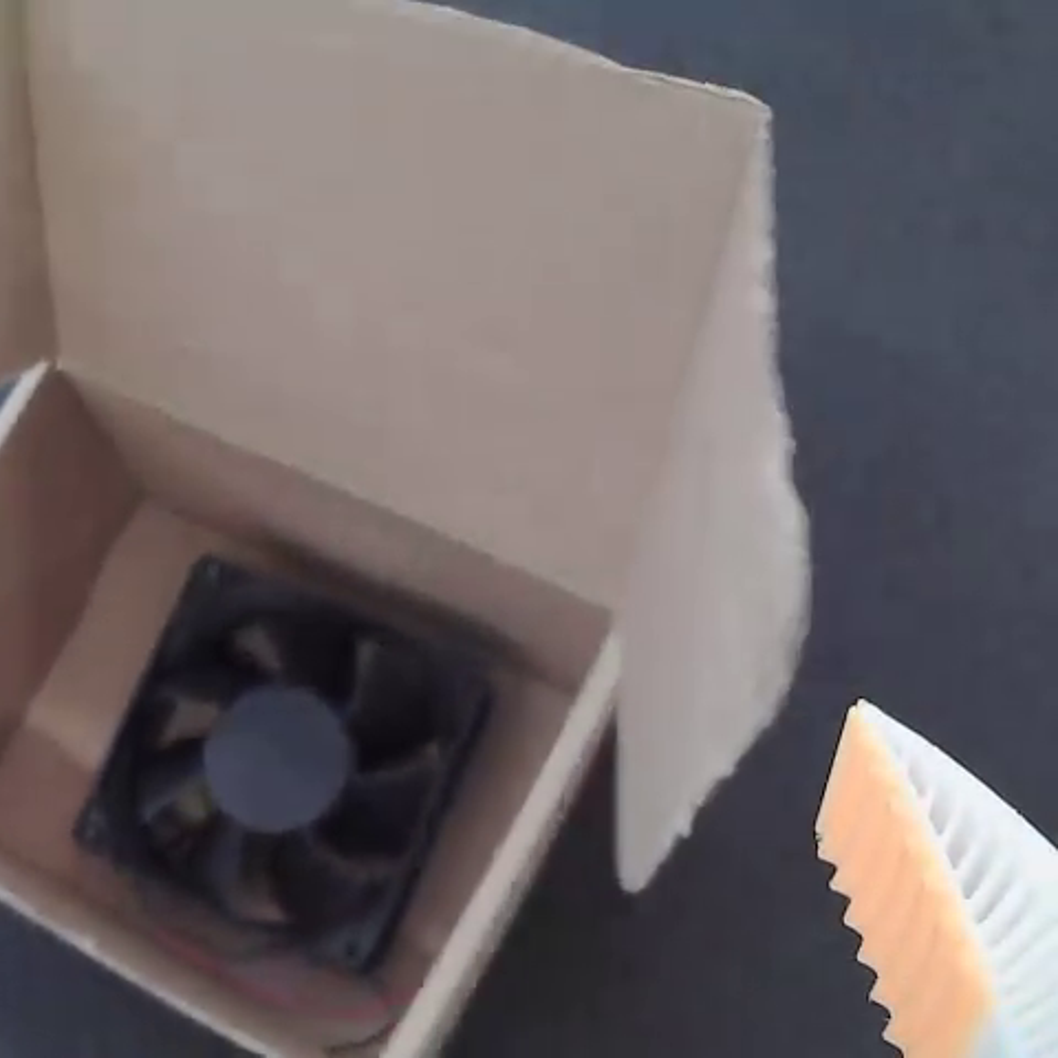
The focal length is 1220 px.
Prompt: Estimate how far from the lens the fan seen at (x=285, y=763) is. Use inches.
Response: The depth is 13.1 inches.

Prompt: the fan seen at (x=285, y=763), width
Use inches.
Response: It measures about 3.6 inches.

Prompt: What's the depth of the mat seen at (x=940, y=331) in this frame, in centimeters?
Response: Roughly 38.5 centimeters.

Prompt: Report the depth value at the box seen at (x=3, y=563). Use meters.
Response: Somewhere near 0.335 meters.

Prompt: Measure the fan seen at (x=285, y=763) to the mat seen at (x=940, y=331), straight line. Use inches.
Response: It comes to 10.7 inches.

